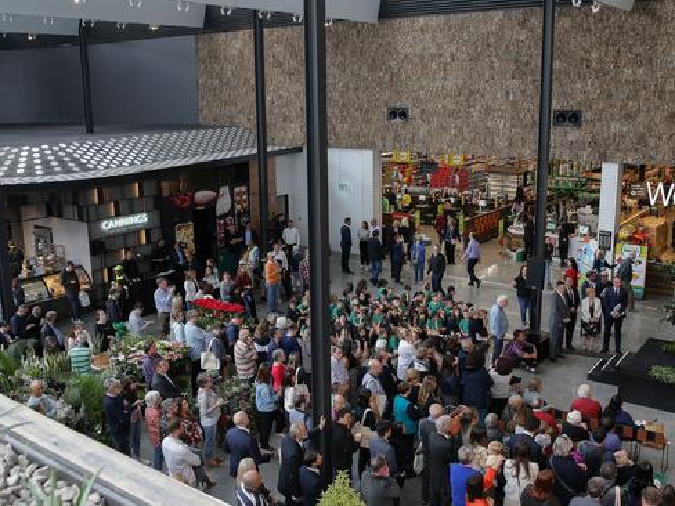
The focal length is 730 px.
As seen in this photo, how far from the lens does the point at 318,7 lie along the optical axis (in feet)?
22.2

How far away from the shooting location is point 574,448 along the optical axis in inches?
271

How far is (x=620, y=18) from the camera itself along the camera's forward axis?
13527 millimetres

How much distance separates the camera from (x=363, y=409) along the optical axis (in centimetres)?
818

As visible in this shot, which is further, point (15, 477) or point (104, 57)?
point (104, 57)

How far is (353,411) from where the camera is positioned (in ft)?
25.4

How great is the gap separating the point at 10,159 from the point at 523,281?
385 inches

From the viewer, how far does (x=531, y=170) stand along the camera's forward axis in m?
21.4

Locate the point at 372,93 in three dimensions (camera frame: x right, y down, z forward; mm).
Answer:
(837, -3786, 17331)

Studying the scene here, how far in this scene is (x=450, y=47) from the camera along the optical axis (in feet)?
51.9

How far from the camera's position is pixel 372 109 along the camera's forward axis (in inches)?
688

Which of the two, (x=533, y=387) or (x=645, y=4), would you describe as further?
(x=645, y=4)

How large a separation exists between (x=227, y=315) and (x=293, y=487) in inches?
212

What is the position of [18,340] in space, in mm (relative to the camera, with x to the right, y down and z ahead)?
(-4498, 1240, 10415)

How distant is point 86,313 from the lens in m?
15.0

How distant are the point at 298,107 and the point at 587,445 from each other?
1340cm

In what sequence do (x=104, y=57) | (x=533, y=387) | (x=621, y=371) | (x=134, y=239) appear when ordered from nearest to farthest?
(x=533, y=387), (x=621, y=371), (x=134, y=239), (x=104, y=57)

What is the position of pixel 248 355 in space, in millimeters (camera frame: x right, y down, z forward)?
(-1115, 1290, 9179)

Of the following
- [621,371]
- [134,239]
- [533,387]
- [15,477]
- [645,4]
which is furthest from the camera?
[134,239]

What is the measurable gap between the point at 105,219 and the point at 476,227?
31.1 ft

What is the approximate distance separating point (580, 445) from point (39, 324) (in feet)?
27.4

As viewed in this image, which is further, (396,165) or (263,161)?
(396,165)

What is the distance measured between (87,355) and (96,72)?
14.6m
